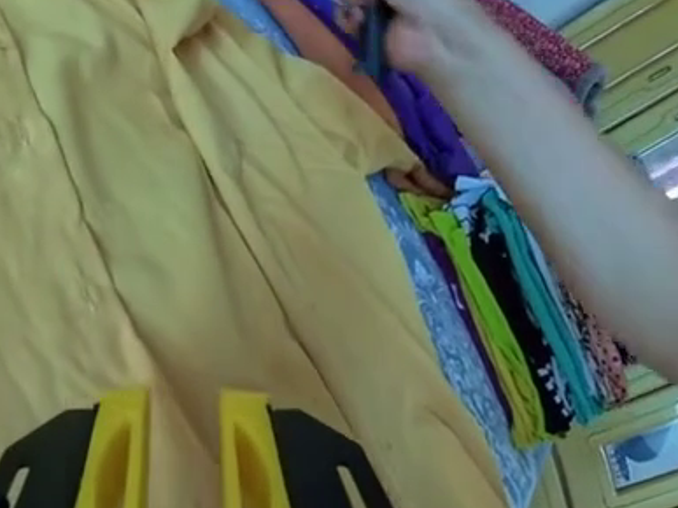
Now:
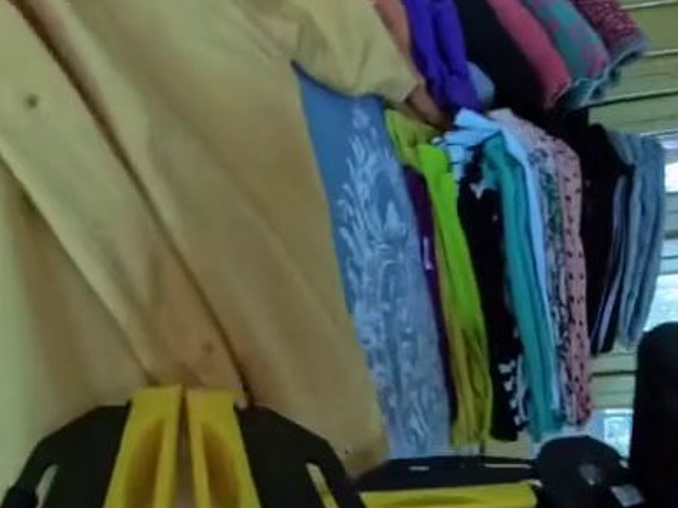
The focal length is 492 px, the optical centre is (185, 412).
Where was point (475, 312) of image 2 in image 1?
[507, 334]
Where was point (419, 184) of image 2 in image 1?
[438, 244]
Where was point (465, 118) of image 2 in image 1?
[462, 183]
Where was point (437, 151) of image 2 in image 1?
[446, 215]
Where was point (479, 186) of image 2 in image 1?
[485, 233]
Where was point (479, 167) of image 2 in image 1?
[482, 219]
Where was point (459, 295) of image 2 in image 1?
[491, 323]
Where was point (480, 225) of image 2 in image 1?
[493, 263]
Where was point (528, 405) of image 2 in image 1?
[570, 397]
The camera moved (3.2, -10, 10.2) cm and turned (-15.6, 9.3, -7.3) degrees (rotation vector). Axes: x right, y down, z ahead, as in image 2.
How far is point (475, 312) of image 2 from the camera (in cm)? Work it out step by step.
In image 1: (507, 334)
Lens distortion: too large to triangulate
Depth by eye ≈ 46.9 cm
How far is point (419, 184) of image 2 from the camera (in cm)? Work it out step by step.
In image 1: (438, 244)
Lens distortion: too large to triangulate
Depth by eye ≈ 46.3 cm
